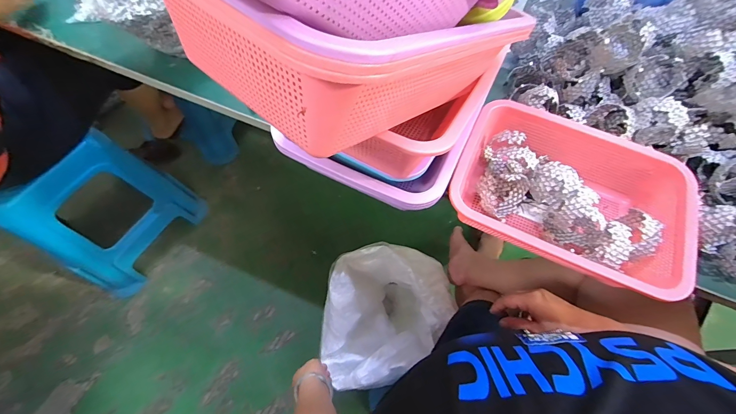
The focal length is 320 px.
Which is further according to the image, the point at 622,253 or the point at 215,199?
the point at 215,199

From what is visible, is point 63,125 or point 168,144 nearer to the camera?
point 63,125

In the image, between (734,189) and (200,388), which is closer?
(734,189)

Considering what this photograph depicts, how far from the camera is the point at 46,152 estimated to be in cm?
72.2

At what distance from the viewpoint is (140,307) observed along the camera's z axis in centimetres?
103.6

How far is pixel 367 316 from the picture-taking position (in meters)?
0.794

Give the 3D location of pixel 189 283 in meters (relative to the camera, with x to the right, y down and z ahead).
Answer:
(-0.595, 0.253, 1.079)

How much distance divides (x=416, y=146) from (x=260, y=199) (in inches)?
40.66

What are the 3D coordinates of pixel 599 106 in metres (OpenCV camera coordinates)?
(0.323, -0.140, 0.452)

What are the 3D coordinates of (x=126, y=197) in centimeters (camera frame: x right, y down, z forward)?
(-96.9, -3.7, 130.0)

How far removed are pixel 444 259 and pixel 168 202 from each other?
2.938ft

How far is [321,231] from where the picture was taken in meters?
1.186

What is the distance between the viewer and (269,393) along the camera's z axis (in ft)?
3.162

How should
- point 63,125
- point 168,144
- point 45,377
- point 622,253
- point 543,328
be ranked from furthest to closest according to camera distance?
point 168,144 > point 45,377 > point 63,125 > point 543,328 > point 622,253

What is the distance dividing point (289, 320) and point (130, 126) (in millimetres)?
944

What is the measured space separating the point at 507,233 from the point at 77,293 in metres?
1.331

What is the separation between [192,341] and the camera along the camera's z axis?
1011 mm

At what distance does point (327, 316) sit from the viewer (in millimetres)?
774

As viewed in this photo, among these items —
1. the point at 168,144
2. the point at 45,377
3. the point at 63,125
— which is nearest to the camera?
the point at 63,125

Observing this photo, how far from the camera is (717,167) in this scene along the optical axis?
1.402ft

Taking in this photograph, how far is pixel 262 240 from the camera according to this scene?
1173mm

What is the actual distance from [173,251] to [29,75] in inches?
25.07

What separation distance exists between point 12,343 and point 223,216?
703mm
